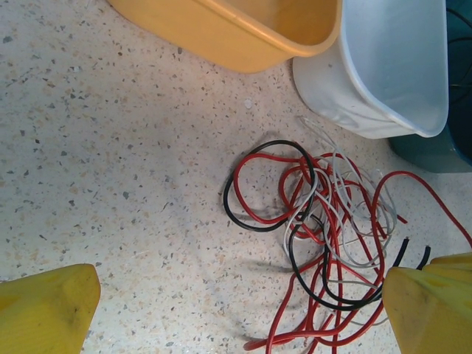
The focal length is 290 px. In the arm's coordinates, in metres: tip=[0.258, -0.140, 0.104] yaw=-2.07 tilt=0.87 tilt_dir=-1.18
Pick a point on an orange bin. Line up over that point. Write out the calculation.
Orange bin: pixel (246, 36)
Spot straight below the gripper: (145, 256)
Offset right in the picture ≈ 0.029 m
Offset up in the picture ≈ 0.121 m
Picture right, in the arm's axes = (cos(yaw), sin(yaw)) = (cos(-2.07), sin(-2.07)) = (-0.479, -0.878)
Picture up, in the arm's axes = (-sin(yaw), cos(yaw)) = (0.878, -0.479)
Move = offset right × picture right + offset up × picture up = 0.029 × (-0.479, -0.878) + 0.121 × (0.878, -0.479) = (0.092, -0.083) m
Target = tip + move = (0.258, -0.140) + (0.092, -0.083) = (0.350, -0.223) m
Distance to move = √(0.092² + (-0.083)²) = 0.124 m
Lined up to begin with (within 0.02 m)? 0.124 ≥ 0.02, so no
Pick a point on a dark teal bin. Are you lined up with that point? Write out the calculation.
Dark teal bin: pixel (445, 153)
Spot straight below the gripper: (145, 256)
Offset right in the picture ≈ 0.290 m
Offset up in the picture ≈ 0.093 m
Picture right, in the arm's axes = (cos(yaw), sin(yaw)) = (cos(-2.07), sin(-2.07)) = (-0.479, -0.878)
Picture up, in the arm's axes = (-sin(yaw), cos(yaw)) = (0.878, -0.479)
Move = offset right × picture right + offset up × picture up = 0.290 × (-0.479, -0.878) + 0.093 × (0.878, -0.479) = (-0.057, -0.299) m
Target = tip + move = (0.258, -0.140) + (-0.057, -0.299) = (0.201, -0.439) m
Distance to move = √((-0.057)² + (-0.299)²) = 0.304 m
Lined up (within 0.02 m)? 0.304 ≥ 0.02, so no
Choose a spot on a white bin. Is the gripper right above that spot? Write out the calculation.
White bin: pixel (379, 82)
Spot straight below the gripper: (145, 256)
Offset right in the picture ≈ 0.254 m
Offset up in the picture ≈ 0.180 m
Picture right, in the arm's axes = (cos(yaw), sin(yaw)) = (cos(-2.07), sin(-2.07)) = (-0.479, -0.878)
Picture up, in the arm's axes = (-sin(yaw), cos(yaw)) = (0.878, -0.479)
Move = offset right × picture right + offset up × picture up = 0.254 × (-0.479, -0.878) + 0.180 × (0.878, -0.479) = (0.036, -0.309) m
Target = tip + move = (0.258, -0.140) + (0.036, -0.309) = (0.294, -0.449) m
Distance to move = √(0.036² + (-0.309)²) = 0.311 m
Lined up (within 0.02 m)? 0.311 ≥ 0.02, so no
